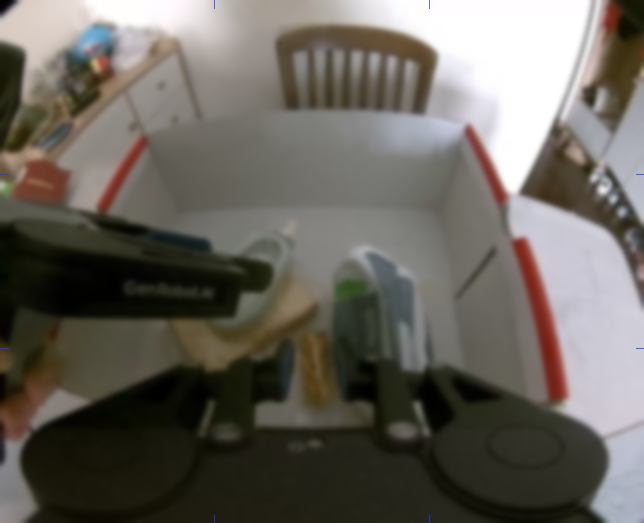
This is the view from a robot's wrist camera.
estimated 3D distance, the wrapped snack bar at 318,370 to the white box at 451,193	0.19 metres
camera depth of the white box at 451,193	0.24 metres
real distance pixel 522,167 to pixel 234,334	1.21 metres
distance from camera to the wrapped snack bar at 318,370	0.19 metres
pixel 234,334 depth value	0.20 metres
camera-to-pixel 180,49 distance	0.69 metres
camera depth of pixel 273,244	0.22 metres
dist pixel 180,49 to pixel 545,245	1.07 metres
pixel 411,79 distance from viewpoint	0.69 metres
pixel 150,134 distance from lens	0.21 metres
